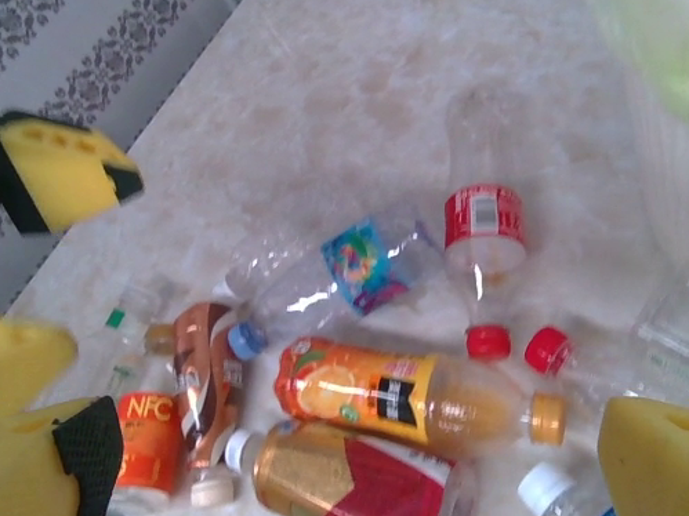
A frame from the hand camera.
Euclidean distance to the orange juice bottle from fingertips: 276 millimetres.
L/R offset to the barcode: Right 96 millimetres.
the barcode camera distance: 408 millimetres.
